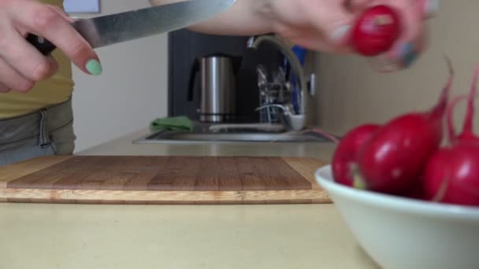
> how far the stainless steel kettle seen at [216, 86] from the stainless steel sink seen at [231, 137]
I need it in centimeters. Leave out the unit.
54
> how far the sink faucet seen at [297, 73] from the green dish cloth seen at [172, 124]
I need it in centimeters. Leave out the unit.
38
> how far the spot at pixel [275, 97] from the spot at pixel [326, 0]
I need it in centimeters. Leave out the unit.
118
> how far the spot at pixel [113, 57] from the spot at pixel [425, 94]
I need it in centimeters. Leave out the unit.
180
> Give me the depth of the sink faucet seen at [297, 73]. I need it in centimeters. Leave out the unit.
200
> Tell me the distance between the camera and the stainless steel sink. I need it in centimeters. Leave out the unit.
191
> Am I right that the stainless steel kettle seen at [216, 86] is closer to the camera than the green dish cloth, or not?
No.
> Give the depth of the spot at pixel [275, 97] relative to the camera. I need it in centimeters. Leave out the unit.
228
